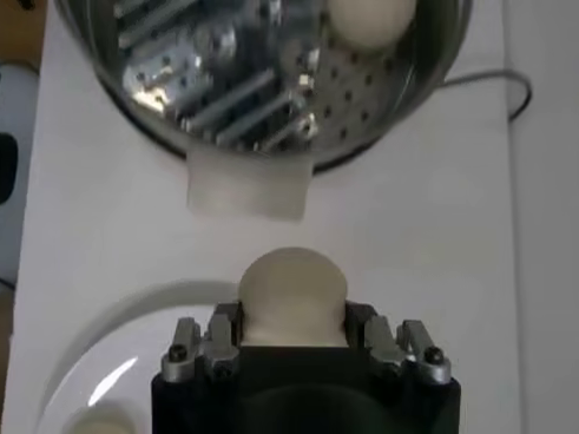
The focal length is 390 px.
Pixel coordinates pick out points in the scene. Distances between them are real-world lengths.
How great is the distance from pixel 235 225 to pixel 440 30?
276 millimetres

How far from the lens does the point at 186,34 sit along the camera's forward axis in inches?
12.47

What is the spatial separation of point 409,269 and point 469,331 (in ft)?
0.34

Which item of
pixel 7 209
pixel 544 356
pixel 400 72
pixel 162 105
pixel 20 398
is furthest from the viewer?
pixel 7 209

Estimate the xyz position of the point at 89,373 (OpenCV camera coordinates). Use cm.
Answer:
(-20.3, 15.8, 38.2)

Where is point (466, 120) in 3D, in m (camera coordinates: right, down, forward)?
(0.223, -0.121, 0.503)

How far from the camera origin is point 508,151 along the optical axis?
0.51 meters

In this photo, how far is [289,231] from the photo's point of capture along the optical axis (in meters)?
0.46

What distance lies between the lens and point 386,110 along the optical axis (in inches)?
13.33

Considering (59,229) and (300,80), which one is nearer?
(300,80)

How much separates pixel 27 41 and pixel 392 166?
4.080 ft

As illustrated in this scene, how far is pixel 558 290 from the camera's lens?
17.52 inches

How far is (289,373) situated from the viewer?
146mm

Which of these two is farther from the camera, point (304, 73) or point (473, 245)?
point (473, 245)

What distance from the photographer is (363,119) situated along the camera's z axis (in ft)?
1.10

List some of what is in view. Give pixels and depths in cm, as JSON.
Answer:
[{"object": "baozi", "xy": [291, 295], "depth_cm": 22.2}]

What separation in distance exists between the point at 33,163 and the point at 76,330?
0.19 meters

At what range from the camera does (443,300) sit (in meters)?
0.47
